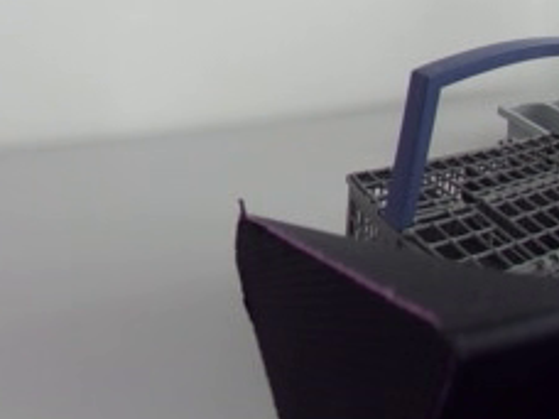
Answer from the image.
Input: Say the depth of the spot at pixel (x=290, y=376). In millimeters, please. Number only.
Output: 83
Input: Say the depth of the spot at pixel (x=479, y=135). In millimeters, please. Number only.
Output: 788
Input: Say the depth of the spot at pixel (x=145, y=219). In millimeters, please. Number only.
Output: 570
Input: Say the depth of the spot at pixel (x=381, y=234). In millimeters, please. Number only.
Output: 336
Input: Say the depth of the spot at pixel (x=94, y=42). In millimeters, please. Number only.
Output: 709
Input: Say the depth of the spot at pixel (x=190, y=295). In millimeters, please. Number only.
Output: 458
